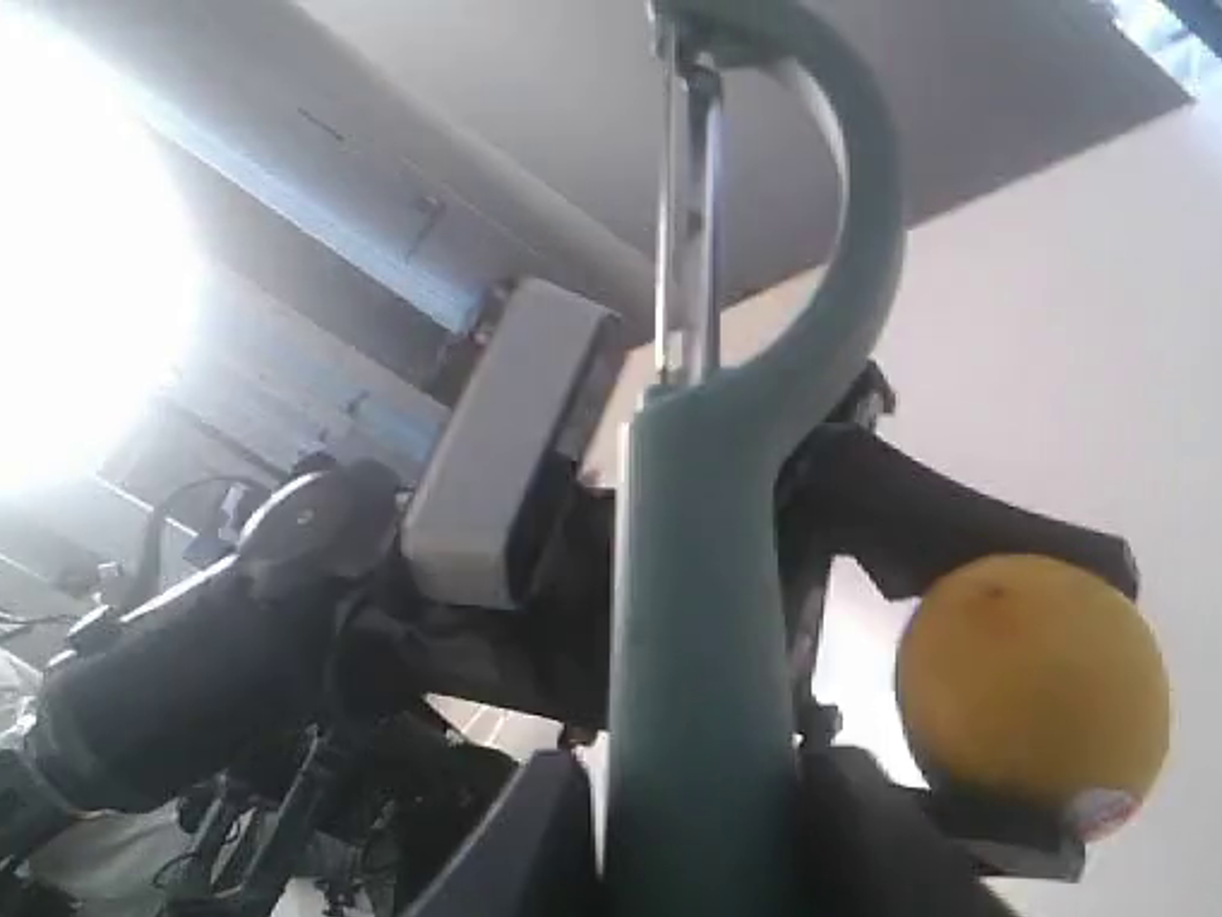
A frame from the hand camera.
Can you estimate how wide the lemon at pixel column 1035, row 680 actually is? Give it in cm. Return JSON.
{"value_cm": 5.5}
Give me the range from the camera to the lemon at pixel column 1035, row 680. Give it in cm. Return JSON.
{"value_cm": 23.5}
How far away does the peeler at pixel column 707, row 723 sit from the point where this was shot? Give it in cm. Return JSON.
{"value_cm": 10.5}
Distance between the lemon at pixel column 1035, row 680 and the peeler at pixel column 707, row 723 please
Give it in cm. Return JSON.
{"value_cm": 14.7}
